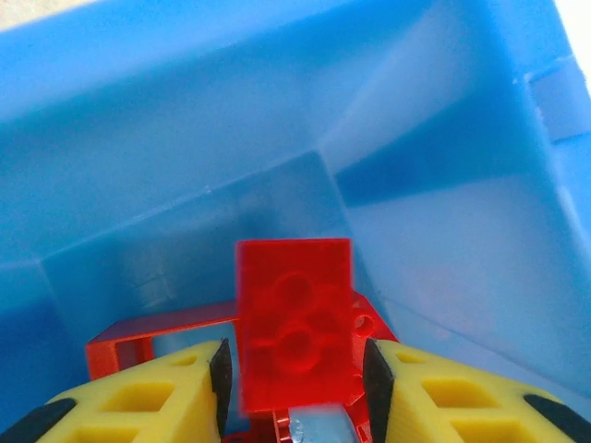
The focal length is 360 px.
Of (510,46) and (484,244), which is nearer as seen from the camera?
(510,46)

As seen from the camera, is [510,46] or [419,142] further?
[419,142]

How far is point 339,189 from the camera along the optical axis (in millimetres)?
156

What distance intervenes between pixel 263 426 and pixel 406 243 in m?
0.098

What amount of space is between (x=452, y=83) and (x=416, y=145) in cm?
2.1

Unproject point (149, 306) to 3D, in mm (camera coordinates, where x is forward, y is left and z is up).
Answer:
(151, 59, -35)

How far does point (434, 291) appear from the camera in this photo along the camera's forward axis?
0.108 meters

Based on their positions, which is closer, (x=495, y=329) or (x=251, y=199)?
(x=495, y=329)

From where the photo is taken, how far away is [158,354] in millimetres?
150

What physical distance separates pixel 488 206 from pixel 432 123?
0.021 metres

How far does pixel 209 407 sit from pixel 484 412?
50mm

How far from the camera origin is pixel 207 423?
0.070 metres

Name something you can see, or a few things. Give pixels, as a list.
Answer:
- blue bin (185,138)
- blurry red brick (294,323)

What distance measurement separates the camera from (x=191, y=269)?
154 millimetres

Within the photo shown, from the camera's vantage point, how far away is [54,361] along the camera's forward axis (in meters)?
0.137

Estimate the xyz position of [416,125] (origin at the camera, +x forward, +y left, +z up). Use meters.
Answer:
(0.083, -0.029, 0.022)

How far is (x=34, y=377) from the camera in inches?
5.08

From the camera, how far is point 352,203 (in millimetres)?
147
